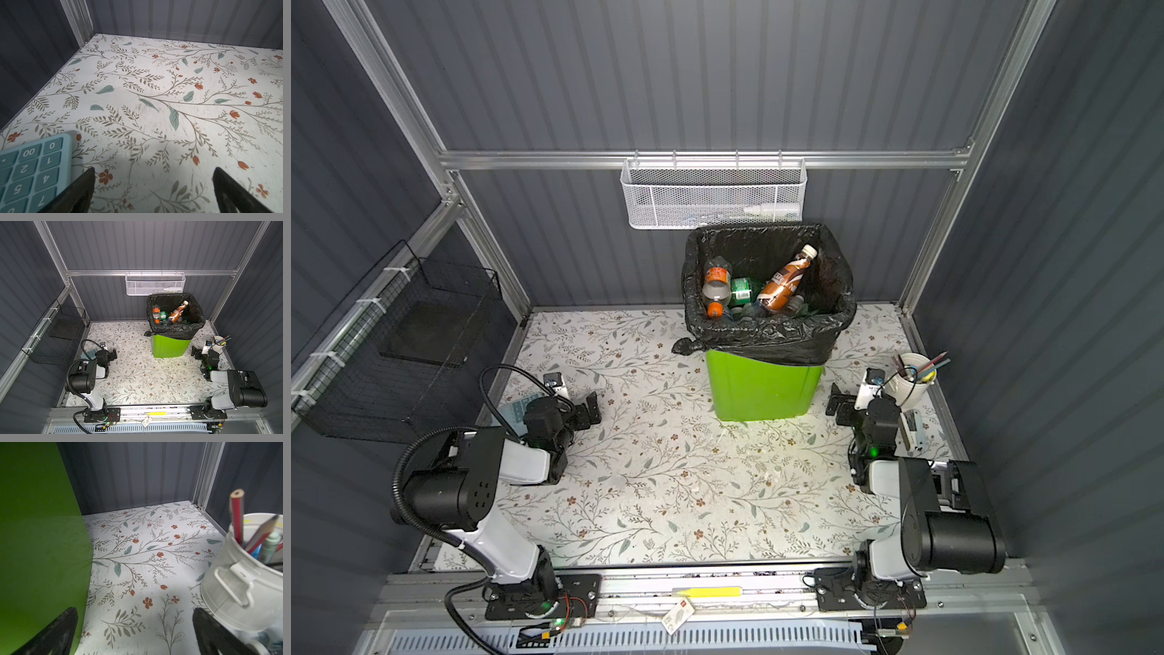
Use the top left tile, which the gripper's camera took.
tool tip to the calculator located at column 26, row 165 along axis (cm): 2.4
the calculator located at column 26, row 165 L/R: left
